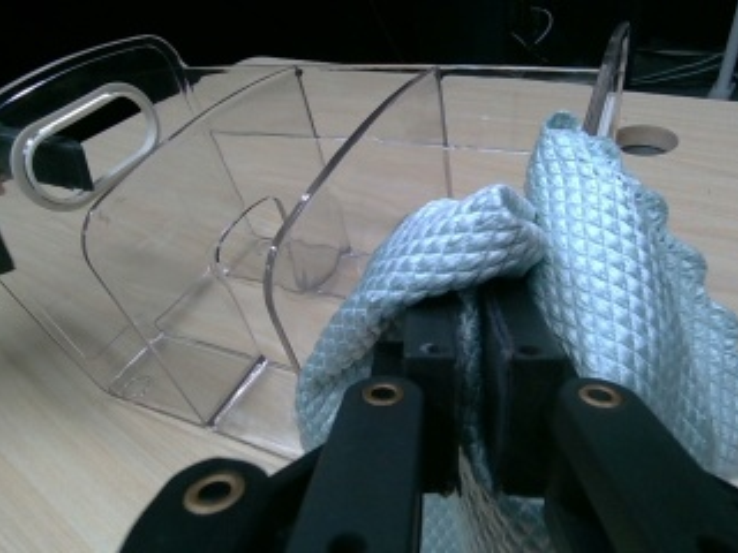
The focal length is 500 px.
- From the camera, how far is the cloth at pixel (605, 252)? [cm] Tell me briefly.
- Approximately 8.5cm.
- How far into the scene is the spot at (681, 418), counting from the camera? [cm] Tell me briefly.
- The depth is 8.4cm.
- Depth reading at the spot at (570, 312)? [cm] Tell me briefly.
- It's roughly 8.4cm from the lens.
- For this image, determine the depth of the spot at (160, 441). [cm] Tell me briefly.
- About 26.0cm.
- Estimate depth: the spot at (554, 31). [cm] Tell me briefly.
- That's 175.3cm.
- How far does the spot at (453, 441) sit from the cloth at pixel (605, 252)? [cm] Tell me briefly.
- That's roughly 4.2cm.
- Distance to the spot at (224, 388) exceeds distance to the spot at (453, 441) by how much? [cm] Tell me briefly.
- by 20.1cm
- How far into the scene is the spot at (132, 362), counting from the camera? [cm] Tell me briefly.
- It's about 30.7cm away.
